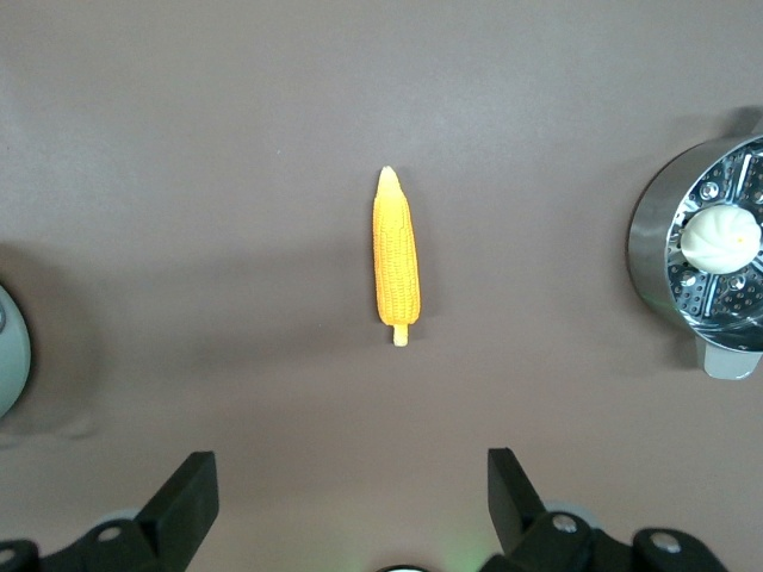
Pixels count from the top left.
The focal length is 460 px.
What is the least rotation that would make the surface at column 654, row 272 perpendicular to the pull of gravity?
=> 82°
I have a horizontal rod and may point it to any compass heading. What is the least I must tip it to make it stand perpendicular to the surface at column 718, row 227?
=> 59°
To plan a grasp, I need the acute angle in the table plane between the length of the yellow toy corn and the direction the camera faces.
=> 7°
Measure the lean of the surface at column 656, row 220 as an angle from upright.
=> 8°
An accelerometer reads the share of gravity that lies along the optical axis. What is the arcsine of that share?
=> 76°
